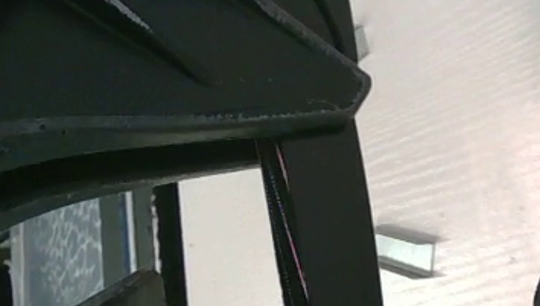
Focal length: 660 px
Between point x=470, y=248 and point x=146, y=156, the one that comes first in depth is point x=146, y=156.
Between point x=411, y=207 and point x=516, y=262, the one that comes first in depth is point x=516, y=262.
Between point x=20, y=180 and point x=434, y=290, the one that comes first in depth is point x=20, y=180.
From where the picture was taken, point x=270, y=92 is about 144 mm away.
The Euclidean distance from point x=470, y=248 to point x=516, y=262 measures 19 mm.
